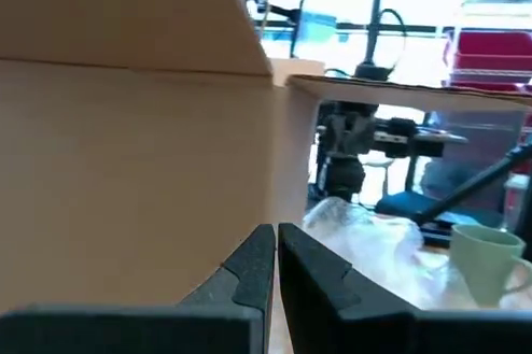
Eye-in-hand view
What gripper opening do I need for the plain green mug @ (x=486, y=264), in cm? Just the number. 9.3
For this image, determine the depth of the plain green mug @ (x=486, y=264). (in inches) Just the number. 18.8
